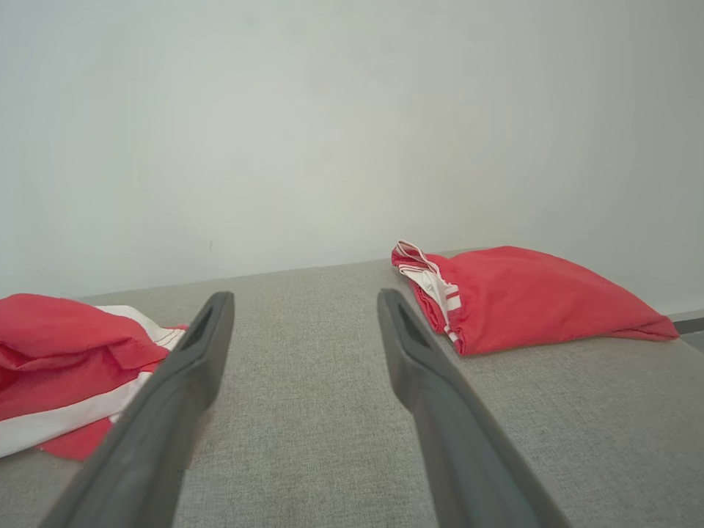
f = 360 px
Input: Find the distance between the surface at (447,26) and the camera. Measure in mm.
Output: 553 millimetres
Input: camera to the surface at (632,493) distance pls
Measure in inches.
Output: 7.6 inches
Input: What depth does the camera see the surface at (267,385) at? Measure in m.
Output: 0.263 metres
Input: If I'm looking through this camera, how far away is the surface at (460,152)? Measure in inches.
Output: 24.3 inches
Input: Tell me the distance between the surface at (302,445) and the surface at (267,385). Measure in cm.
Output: 6.1 centimetres
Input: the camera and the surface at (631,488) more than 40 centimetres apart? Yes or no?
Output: no
